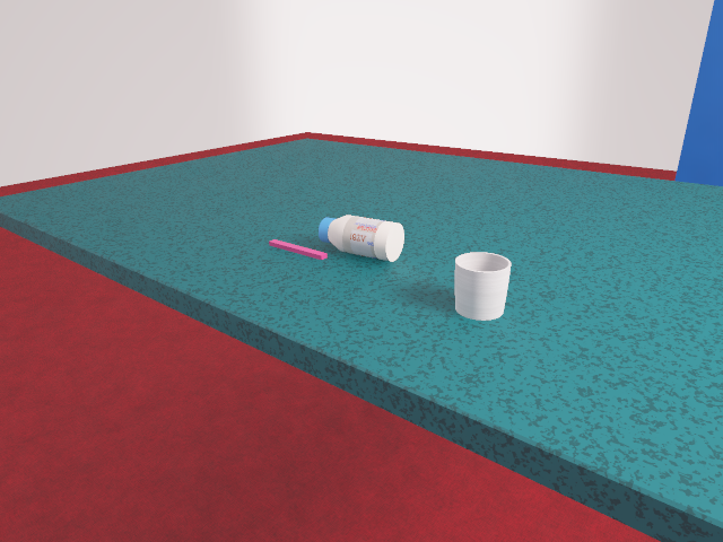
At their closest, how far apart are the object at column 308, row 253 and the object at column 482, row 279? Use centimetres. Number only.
18
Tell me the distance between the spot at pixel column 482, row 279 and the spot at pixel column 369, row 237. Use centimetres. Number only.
17
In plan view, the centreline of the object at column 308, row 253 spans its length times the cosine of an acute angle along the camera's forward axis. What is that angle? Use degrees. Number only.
52
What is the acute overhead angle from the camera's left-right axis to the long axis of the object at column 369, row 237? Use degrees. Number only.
31
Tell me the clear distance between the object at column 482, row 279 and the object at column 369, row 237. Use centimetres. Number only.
11
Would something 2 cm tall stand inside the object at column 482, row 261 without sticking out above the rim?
yes
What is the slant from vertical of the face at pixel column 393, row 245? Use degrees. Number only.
0
